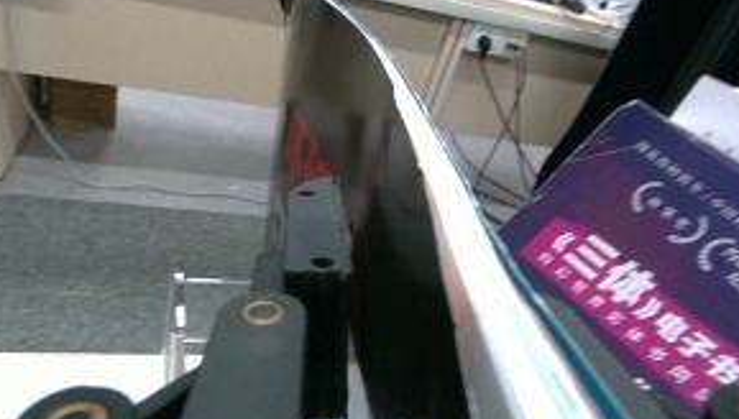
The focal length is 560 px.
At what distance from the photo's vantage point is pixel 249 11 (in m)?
1.32

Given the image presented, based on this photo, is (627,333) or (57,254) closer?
(627,333)

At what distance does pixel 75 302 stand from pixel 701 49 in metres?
1.50

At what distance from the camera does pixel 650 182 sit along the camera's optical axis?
0.23m

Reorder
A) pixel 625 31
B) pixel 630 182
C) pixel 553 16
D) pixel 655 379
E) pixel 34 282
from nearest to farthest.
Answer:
pixel 655 379 → pixel 630 182 → pixel 34 282 → pixel 625 31 → pixel 553 16

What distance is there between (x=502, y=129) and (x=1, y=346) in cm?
142.8

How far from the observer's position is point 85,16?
123.9 centimetres

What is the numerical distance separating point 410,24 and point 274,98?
1.356ft

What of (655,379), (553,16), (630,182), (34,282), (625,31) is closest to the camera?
(655,379)

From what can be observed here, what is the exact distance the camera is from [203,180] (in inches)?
67.53

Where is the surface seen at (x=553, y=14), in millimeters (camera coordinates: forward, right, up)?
(1592, 516, 554)

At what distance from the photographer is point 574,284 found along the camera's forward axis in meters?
0.24

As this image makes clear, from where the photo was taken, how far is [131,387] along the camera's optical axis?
0.34 m

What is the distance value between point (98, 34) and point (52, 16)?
0.11 meters

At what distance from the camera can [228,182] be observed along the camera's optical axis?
5.738ft

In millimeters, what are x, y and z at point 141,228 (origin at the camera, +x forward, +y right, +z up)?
(1440, -611, -52)

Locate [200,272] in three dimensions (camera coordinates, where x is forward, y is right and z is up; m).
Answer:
(1.378, -0.429, -0.158)

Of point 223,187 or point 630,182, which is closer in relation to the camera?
point 630,182

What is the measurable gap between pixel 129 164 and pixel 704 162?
5.537 ft

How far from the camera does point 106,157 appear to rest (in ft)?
5.43

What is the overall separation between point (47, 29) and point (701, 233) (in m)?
1.43

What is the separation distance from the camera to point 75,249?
1.30m
